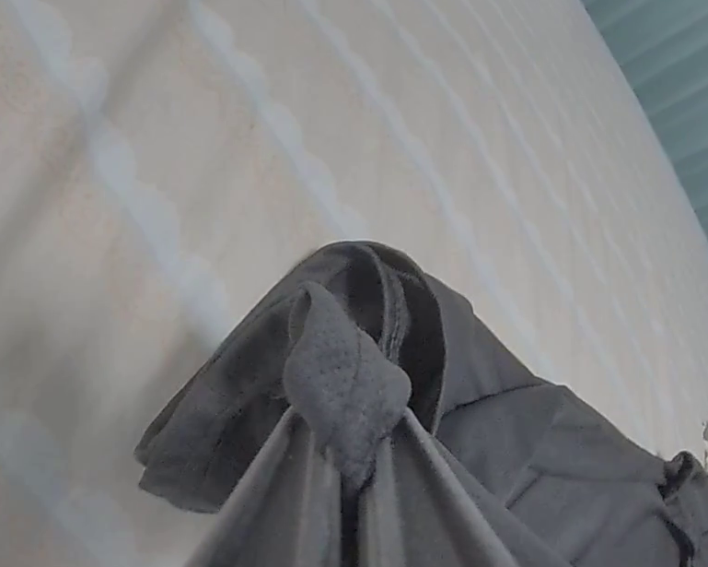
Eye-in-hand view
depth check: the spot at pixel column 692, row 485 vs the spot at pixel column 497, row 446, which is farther spot at pixel column 692, row 485
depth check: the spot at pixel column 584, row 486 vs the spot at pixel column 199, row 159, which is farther spot at pixel column 584, row 486
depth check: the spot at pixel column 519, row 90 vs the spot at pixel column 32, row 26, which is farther spot at pixel column 519, row 90
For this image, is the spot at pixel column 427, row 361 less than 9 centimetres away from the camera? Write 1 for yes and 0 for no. 0
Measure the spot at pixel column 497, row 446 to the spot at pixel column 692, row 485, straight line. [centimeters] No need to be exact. 34
